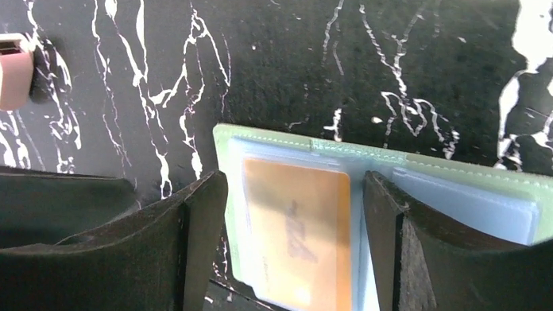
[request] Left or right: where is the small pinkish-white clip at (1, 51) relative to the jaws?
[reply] left
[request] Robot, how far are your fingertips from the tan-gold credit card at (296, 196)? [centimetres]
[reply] 1.9
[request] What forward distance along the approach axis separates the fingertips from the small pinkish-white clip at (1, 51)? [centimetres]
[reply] 13.7
